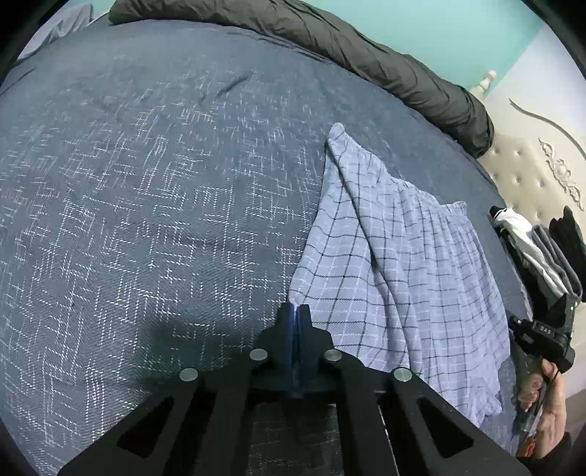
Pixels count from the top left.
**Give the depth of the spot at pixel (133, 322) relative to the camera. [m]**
Close to 0.080 m.

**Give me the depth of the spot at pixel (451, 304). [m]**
I'd estimate 0.181 m.

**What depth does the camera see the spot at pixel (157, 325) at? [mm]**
Around 85 mm.

